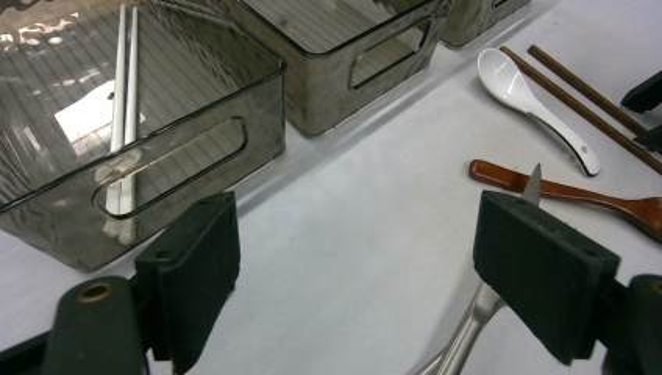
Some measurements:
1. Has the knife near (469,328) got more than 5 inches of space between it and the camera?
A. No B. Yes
B
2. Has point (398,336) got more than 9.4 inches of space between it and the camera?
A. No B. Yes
A
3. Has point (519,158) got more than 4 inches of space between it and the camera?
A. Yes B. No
A
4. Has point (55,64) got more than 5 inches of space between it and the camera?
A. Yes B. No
A
